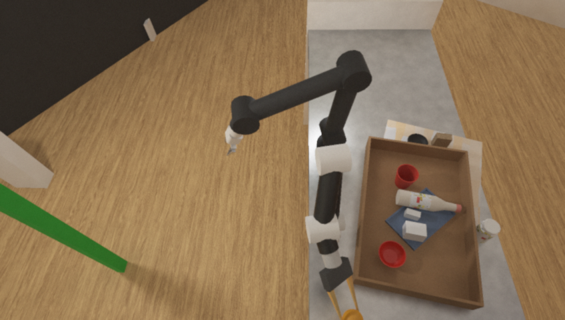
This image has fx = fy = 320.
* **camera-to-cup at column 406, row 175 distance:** 4.3 feet
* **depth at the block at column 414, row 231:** 3.8 feet
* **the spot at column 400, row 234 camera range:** 3.9 feet
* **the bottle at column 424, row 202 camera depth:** 3.9 feet
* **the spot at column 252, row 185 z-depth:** 7.7 feet
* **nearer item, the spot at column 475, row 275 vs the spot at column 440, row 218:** The spot at column 475, row 275
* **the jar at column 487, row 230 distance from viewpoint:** 3.6 feet
